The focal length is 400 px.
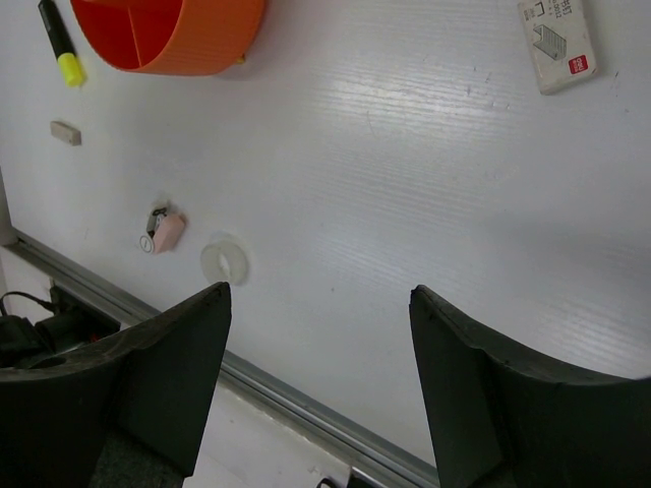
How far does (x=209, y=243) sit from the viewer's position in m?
0.45

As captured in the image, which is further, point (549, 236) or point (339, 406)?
point (339, 406)

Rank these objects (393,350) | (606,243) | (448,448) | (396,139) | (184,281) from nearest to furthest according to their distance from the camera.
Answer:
(448,448), (606,243), (396,139), (393,350), (184,281)

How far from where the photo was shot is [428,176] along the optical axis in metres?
0.30

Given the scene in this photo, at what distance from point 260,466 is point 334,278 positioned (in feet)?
0.99

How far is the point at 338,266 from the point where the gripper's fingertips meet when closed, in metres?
0.22

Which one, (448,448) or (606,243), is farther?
(606,243)

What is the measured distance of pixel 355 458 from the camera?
1.379 ft

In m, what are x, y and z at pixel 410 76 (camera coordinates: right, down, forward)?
(0.055, -0.119, 0.288)

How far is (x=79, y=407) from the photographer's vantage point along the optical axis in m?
0.06

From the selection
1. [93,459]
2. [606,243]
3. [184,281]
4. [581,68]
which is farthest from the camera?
[184,281]

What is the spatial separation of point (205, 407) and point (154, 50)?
0.930ft

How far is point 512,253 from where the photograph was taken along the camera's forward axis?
28.3cm

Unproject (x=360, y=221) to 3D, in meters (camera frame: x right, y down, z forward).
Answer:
(0.022, -0.017, 0.341)

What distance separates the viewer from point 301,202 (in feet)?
1.21

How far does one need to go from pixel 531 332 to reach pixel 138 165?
1.503 ft

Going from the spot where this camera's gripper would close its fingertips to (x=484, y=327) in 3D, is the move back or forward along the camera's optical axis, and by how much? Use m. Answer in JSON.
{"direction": "back", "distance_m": 0.049}

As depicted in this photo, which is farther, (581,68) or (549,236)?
(549,236)

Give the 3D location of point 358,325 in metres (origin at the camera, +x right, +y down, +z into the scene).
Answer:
(0.022, 0.079, 0.372)

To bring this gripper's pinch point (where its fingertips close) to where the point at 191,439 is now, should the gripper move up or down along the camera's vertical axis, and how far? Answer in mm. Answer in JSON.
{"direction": "down", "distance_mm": 36}

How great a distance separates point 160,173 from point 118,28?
0.17m

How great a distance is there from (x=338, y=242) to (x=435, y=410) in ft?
0.83

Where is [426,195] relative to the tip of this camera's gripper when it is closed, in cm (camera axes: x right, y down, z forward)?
(7.6, -5.4, 15.6)

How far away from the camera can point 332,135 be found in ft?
1.10

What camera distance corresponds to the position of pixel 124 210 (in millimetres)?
526

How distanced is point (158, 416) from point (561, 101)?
0.27m

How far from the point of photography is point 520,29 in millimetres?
246
